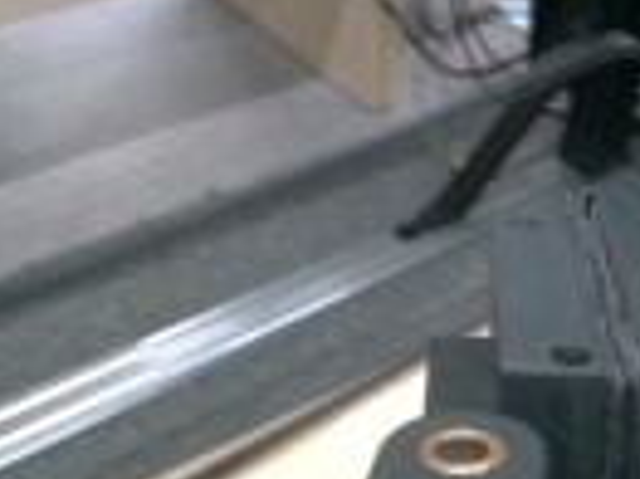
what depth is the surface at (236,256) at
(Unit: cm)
It's about 155.3 centimeters away.
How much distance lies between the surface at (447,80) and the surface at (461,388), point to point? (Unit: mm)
Approximately 1840 millimeters.
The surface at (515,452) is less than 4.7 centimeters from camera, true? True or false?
False.
